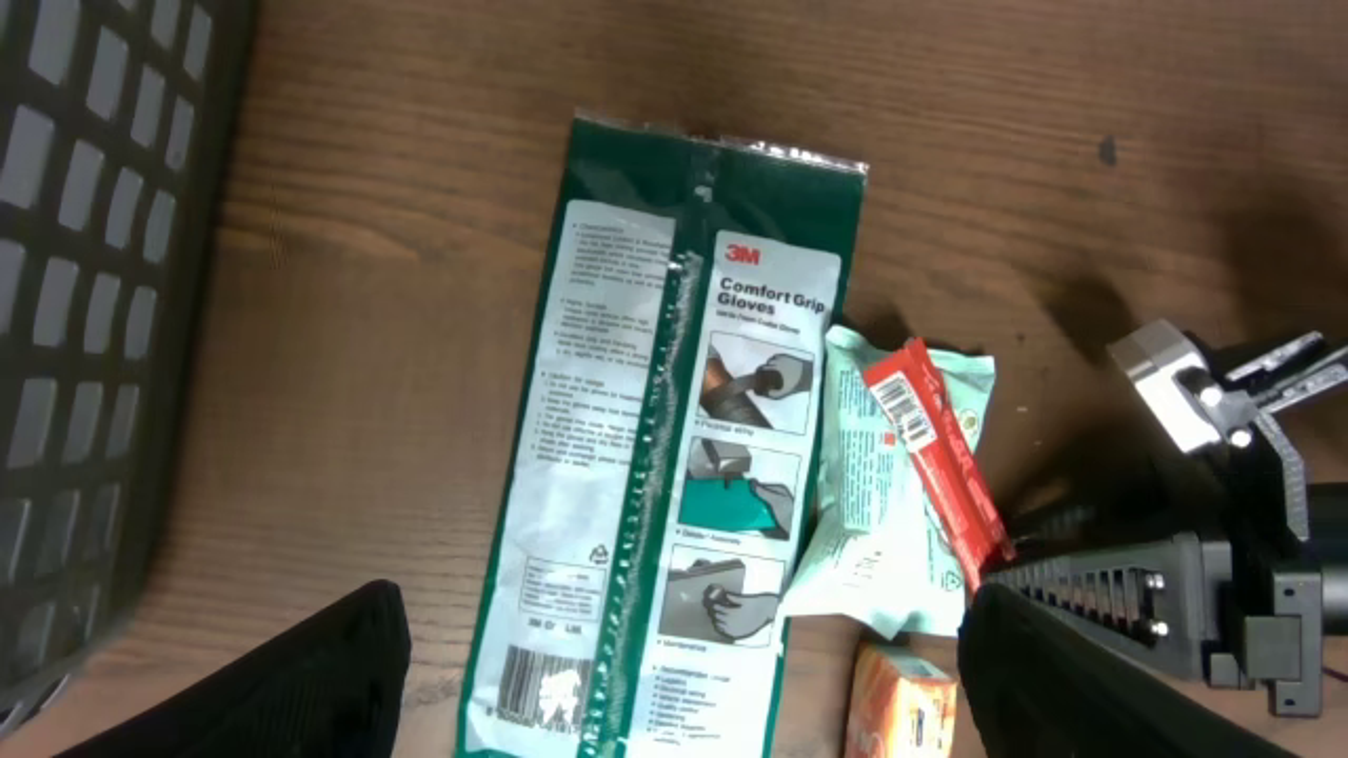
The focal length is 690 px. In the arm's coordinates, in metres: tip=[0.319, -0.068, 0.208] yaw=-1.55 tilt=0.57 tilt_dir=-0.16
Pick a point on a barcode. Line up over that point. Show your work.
Barcode: at (544, 681)
Spot straight below the gripper: (623, 506)
Gap right in the picture ≈ -0.030 m
Gap up in the picture ≈ -0.070 m
Picture right, in the arm's axes = (cos(yaw), sin(yaw)) = (cos(-1.55), sin(-1.55)) = (0.021, -1.000)
Picture up, in the arm's axes = (-sin(yaw), cos(yaw)) = (1.000, 0.021)
Move = gap right × picture right + gap up × picture up = -0.030 × (0.021, -1.000) + (-0.070) × (1.000, 0.021) = (-0.071, 0.029) m
Goal = tip + move = (0.319, -0.068) + (-0.071, 0.029) = (0.248, -0.039) m
Distance to move = √((-0.071)² + 0.029²) = 0.077 m
Lined up before moving (within 0.02 m)? 0.077 ≥ 0.02, so no
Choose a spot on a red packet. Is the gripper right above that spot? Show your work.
Red packet: at (906, 382)
Spot straight below the gripper: (623, 506)
Gap right in the picture ≈ 0.115 m
Gap up in the picture ≈ 0.053 m
Picture right, in the arm's axes = (cos(yaw), sin(yaw)) = (cos(-1.55), sin(-1.55)) = (0.021, -1.000)
Picture up, in the arm's axes = (-sin(yaw), cos(yaw)) = (1.000, 0.021)
Move = gap right × picture right + gap up × picture up = 0.115 × (0.021, -1.000) + 0.053 × (1.000, 0.021) = (0.055, -0.114) m
Goal = tip + move = (0.319, -0.068) + (0.055, -0.114) = (0.374, -0.182) m
Distance to move = √(0.055² + (-0.114)²) = 0.127 m
Lined up (within 0.02 m)? 0.127 ≥ 0.02, so no
